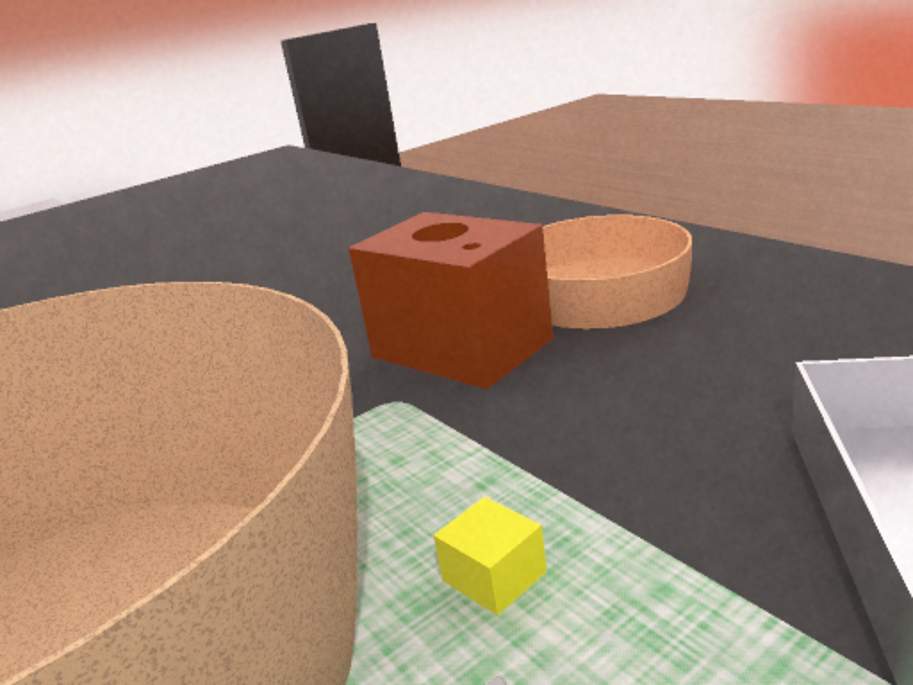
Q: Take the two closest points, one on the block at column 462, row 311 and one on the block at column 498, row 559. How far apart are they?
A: 101 mm
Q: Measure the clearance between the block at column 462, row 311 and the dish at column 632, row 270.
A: 9 mm
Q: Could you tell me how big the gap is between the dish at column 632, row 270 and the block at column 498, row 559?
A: 154 mm
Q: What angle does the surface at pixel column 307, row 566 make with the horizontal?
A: 81°
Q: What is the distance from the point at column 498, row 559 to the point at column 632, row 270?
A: 252 mm
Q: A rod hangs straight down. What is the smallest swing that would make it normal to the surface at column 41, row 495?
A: 78°
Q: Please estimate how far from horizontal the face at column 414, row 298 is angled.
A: 90°
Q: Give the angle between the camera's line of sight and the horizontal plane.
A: 26°
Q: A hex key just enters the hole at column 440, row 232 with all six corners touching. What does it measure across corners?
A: 27 mm
